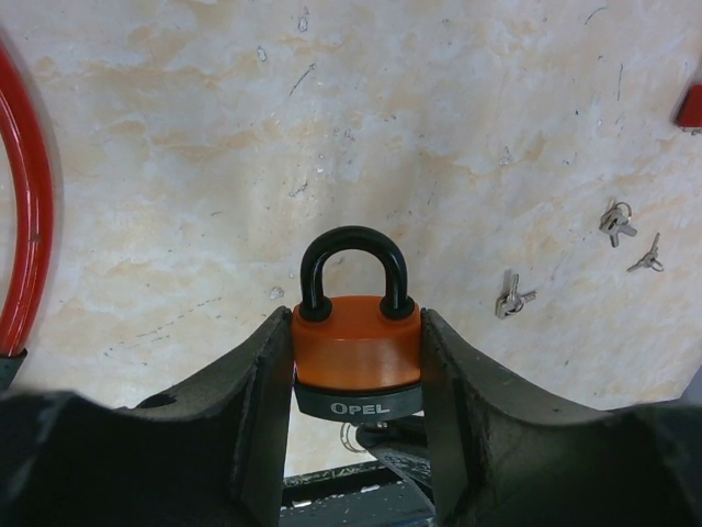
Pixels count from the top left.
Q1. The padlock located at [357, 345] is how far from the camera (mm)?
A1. Around 127 mm.

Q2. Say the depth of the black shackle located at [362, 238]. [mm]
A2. Roughly 121 mm from the viewpoint.

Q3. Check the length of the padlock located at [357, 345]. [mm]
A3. Estimated 61 mm.

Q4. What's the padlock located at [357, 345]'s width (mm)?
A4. Probably around 40 mm.

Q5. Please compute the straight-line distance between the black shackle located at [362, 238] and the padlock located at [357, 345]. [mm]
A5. Best guess: 32 mm.

